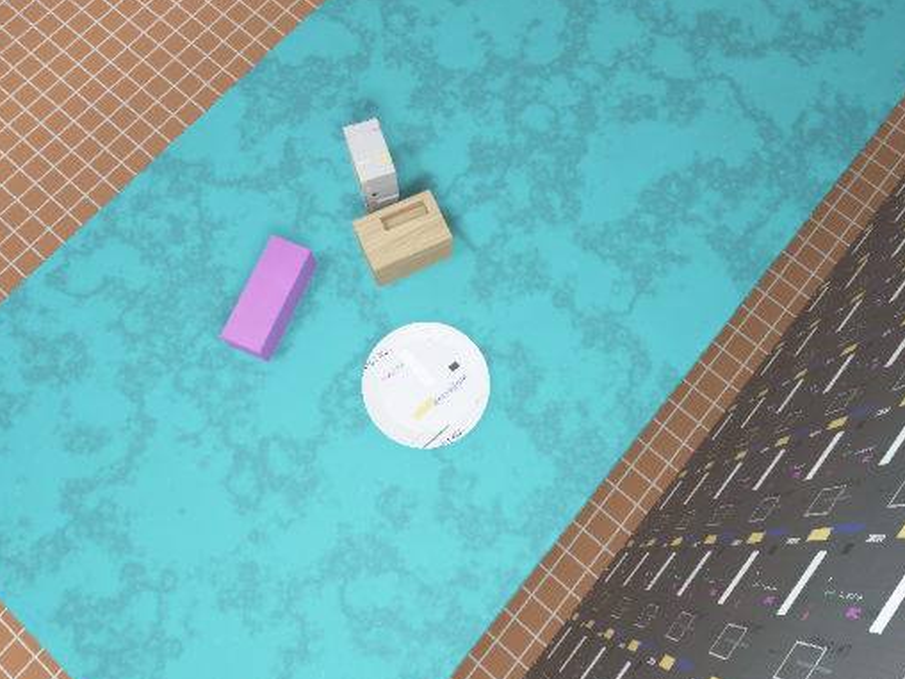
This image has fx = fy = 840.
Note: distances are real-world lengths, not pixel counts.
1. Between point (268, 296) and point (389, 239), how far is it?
14.7 cm
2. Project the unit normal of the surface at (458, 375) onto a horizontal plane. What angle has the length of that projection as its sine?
0°
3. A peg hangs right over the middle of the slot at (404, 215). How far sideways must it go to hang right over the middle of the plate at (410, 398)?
18.1 cm
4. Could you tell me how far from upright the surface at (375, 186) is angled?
1°
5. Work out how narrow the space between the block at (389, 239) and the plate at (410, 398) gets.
5.7 cm
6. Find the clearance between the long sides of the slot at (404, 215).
1.8 cm
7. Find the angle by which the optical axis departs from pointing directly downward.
14°
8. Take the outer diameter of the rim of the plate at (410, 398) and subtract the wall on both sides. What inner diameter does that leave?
13.9 cm
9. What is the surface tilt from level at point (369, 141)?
0°
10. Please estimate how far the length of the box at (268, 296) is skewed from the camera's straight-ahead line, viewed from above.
21°
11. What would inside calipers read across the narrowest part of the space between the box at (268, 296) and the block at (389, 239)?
5.4 cm
